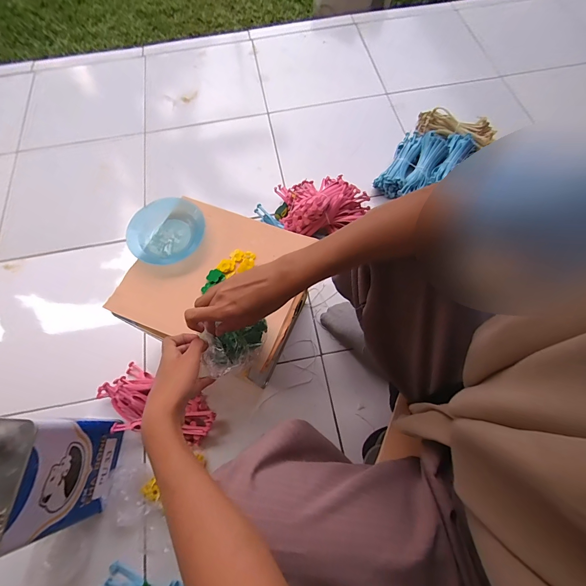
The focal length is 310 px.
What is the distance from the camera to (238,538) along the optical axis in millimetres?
230

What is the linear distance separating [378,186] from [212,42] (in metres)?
0.825

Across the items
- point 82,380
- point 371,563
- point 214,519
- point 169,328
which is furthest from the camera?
point 82,380

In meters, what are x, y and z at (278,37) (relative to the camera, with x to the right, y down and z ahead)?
(-0.050, -0.887, 1.083)

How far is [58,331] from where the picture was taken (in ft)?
2.476

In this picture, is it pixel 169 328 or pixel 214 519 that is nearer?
pixel 214 519

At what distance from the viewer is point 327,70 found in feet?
3.886

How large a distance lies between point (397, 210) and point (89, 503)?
2.264 ft

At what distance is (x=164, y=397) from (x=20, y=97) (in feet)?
4.335

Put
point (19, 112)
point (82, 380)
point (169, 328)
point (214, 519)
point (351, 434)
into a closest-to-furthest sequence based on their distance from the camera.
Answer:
1. point (214, 519)
2. point (169, 328)
3. point (351, 434)
4. point (82, 380)
5. point (19, 112)

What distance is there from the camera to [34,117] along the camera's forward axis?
106.9cm

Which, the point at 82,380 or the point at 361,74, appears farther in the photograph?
the point at 361,74

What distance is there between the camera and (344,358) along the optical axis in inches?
27.25

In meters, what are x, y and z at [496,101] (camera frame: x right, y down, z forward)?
(0.656, -0.620, 1.007)

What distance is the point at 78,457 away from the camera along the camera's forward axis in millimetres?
519

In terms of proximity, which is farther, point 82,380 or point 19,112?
point 19,112

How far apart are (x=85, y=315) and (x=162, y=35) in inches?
58.56

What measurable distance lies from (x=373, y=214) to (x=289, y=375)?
448 mm

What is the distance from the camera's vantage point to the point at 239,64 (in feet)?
3.656

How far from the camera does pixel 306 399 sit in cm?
67.1

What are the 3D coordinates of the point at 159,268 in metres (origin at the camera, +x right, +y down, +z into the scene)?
(-0.221, -0.041, 0.514)

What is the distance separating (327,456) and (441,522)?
0.140m

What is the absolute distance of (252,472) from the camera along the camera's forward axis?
0.962 feet
